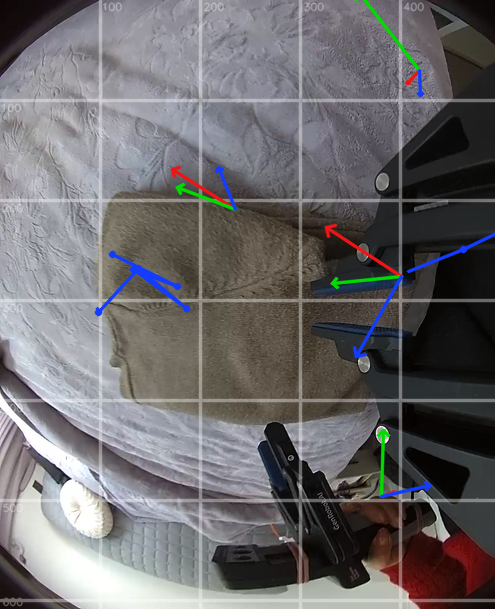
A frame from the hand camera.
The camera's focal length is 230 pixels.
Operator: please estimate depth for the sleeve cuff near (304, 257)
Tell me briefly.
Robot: It's about 5.1 inches away.
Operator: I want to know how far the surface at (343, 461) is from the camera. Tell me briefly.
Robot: I'd estimate 16.0 inches.
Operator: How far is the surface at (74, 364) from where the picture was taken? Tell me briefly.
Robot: It's about 11.8 inches away.
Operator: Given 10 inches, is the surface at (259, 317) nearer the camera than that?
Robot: Yes.
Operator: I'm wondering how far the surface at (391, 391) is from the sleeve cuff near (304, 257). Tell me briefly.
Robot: Roughly 3.5 inches.
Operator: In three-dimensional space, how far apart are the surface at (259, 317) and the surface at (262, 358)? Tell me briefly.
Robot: That's roughly 1.6 inches.
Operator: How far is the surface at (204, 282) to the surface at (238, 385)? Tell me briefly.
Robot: I get 4.1 inches.
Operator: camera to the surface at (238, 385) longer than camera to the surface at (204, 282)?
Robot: Yes.
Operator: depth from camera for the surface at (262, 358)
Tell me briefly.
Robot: 7.2 inches.
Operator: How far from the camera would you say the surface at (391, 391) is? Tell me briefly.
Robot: That's 2.4 inches.
